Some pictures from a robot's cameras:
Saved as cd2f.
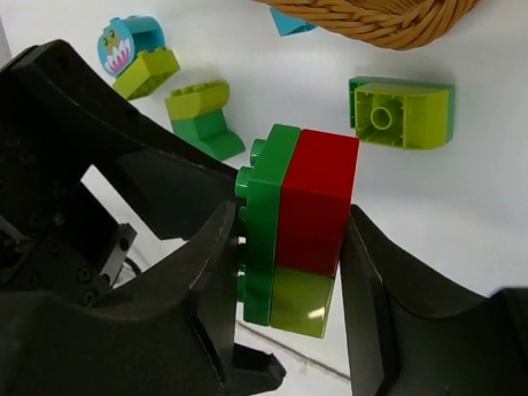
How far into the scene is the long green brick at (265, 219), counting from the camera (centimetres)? 12.9 cm
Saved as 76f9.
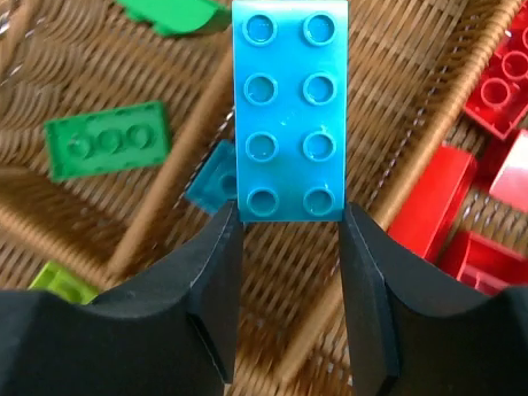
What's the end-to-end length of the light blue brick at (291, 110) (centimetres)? 6.3 cm
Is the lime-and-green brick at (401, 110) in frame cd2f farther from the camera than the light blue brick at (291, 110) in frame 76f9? yes
